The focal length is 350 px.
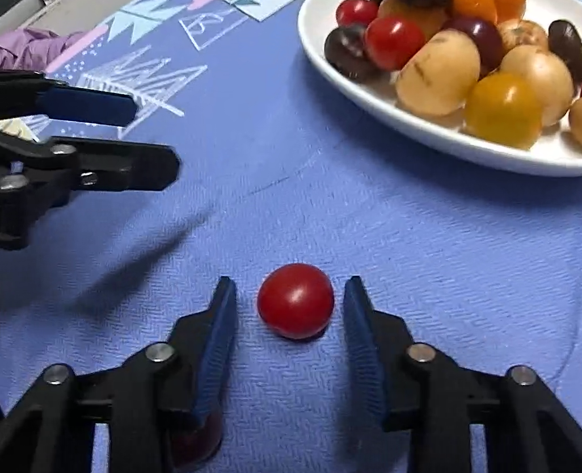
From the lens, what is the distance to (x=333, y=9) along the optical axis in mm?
211

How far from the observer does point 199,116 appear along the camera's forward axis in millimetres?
210

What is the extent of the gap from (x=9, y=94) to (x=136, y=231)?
101mm

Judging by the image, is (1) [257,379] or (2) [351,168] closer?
(1) [257,379]

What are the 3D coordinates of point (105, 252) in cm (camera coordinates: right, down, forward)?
(-9.9, 1.0, 16.7)

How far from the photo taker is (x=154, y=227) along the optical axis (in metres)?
0.17

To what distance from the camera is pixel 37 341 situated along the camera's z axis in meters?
0.14

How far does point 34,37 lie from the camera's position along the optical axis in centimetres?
61.7

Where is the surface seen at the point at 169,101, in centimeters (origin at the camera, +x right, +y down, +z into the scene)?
(-8.8, -9.5, 22.6)

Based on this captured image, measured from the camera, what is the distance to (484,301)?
0.12m

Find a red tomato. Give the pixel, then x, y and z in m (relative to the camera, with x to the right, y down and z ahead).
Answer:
[295,302], at (0.002, 0.022, 0.115)

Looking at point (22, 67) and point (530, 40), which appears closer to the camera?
point (530, 40)

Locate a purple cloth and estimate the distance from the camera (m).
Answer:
(20,45), 0.588 m

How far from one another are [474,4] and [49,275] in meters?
0.30

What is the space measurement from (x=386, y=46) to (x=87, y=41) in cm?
39.1

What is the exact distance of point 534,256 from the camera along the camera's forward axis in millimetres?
123

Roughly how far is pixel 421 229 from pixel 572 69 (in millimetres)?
140

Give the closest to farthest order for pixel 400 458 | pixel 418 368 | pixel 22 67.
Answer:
pixel 418 368
pixel 400 458
pixel 22 67

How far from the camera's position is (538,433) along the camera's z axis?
51 mm

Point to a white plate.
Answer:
(578, 13)
